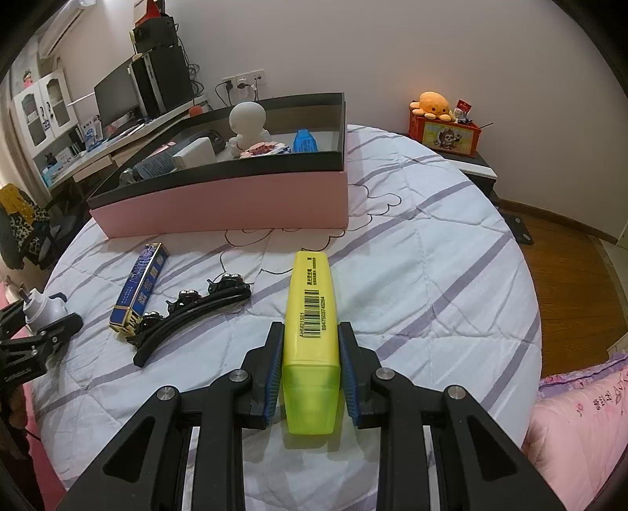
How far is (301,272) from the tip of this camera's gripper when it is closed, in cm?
3.6

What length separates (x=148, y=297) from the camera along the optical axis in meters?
0.153

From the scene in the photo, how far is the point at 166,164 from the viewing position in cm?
23.2

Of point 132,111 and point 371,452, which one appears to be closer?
point 371,452

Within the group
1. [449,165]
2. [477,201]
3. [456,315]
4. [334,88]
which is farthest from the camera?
[334,88]

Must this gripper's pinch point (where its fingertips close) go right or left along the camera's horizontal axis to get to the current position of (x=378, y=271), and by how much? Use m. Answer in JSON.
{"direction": "right", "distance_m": 0.041}

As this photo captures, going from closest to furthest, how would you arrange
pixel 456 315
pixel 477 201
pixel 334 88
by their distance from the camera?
pixel 456 315 → pixel 477 201 → pixel 334 88

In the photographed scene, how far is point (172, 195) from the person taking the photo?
166 mm

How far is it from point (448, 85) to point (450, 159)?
17.55 inches

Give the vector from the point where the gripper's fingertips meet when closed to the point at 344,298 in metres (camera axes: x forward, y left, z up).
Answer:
(0.005, -0.018, 0.020)

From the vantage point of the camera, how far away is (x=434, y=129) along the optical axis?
0.838 metres

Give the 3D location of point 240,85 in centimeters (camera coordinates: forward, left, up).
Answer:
(97.0, 36.1, 97.4)

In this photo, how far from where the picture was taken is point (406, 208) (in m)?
0.179

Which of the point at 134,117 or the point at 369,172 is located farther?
the point at 134,117

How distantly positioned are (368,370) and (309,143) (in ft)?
0.792

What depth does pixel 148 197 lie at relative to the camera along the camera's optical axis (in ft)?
0.554

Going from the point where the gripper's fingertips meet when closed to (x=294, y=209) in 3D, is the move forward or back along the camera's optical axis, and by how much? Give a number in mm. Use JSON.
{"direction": "forward", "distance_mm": 37}

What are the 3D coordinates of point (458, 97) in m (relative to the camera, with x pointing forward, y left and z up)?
(0.820, -0.763, 0.879)

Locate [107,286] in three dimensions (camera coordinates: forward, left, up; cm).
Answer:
(16.5, 18.5, -1.6)

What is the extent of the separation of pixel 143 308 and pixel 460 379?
0.207 m

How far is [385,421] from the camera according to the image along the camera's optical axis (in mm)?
61

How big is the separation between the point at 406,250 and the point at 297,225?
0.261 feet

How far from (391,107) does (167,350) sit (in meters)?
1.323

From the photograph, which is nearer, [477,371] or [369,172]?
[477,371]

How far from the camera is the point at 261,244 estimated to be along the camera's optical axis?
172mm

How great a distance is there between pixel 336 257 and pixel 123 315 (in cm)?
15.4

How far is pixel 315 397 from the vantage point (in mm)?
87
